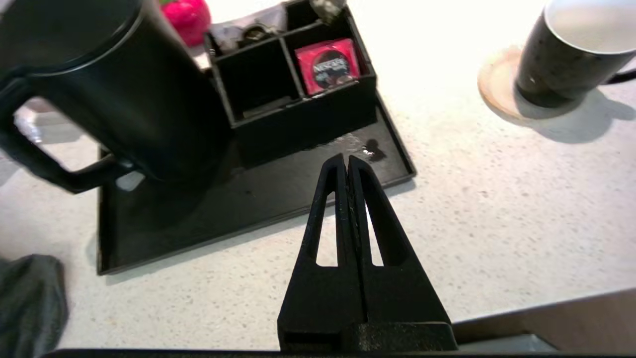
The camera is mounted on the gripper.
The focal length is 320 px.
In the depth comparison of the red sachet at pixel column 328, row 64 and the kettle at pixel column 114, row 90, the closer one is the kettle.
The photo places pixel column 92, row 94 at a depth of 25 centimetres.
The photo places pixel column 255, row 335 at a depth of 32 centimetres.
Pixel column 156, row 85 is at a depth of 28 centimetres.
Pixel column 293, row 213 is farther from the camera than pixel column 80, row 101 by 10 centimetres.
